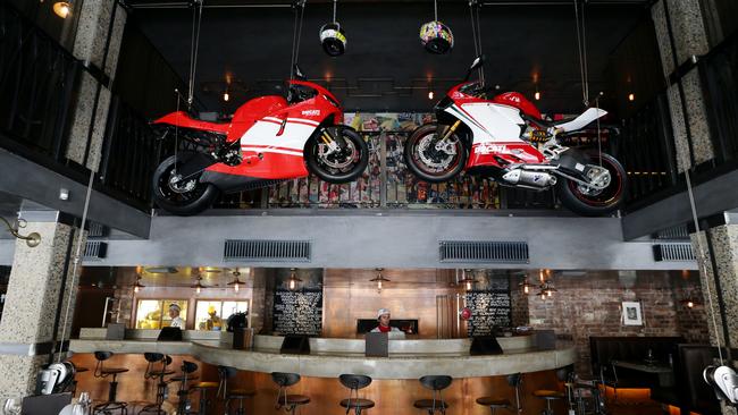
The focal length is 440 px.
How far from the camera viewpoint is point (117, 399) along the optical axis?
323 inches

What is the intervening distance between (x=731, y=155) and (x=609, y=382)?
5.52m

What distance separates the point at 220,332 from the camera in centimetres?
829

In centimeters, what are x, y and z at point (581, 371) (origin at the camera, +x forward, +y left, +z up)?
(988, -480, -370)

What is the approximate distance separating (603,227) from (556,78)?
10.0 ft

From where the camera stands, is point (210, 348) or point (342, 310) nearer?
point (210, 348)

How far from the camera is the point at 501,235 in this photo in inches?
214

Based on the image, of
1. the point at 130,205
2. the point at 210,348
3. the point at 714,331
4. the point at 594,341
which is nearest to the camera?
the point at 714,331

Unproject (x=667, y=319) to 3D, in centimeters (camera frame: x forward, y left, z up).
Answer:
(1037, -705, -265)

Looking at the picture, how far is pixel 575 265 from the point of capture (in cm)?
534

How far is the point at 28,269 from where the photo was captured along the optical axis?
394cm

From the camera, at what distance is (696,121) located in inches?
167

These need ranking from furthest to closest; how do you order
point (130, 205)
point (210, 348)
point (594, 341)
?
point (594, 341)
point (210, 348)
point (130, 205)

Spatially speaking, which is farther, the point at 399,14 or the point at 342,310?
the point at 342,310

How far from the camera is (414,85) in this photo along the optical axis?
7.57 m

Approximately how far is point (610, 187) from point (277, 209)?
3855mm

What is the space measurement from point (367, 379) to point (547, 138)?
3.40 meters

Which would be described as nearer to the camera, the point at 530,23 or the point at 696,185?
the point at 696,185

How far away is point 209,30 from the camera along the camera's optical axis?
6227 millimetres

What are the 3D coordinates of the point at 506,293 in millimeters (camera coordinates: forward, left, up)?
(10789, -3398, -2112)

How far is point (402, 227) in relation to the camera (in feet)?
17.8

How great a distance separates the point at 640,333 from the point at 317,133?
9.72 metres

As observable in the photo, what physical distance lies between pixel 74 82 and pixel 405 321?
8.07 meters
